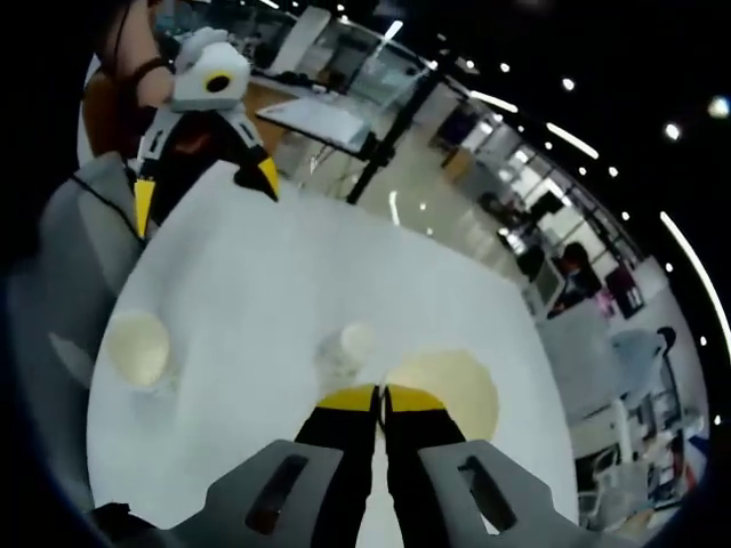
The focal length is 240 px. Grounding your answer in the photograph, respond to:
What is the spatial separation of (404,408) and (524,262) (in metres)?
4.577

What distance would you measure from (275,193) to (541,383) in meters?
0.884

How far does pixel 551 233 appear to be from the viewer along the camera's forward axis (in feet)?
13.430

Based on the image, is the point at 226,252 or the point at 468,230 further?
the point at 468,230

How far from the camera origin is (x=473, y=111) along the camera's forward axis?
13.771ft

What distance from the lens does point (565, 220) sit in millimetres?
3976

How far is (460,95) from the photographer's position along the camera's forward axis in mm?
4101

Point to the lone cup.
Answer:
[139,348]

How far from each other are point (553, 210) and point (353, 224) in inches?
178.78

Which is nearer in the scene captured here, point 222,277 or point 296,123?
point 222,277

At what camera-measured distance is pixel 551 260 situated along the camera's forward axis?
1589 mm

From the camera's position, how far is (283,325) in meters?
0.328

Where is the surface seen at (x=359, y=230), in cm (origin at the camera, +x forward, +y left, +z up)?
(57.4, 4.6, 11.4)

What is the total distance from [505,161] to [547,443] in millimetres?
5393

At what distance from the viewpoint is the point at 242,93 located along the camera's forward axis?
0.529 ft

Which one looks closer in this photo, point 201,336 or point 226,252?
point 201,336

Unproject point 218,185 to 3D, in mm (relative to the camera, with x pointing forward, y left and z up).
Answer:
(411, 344, 198)

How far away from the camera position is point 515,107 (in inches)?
142.15
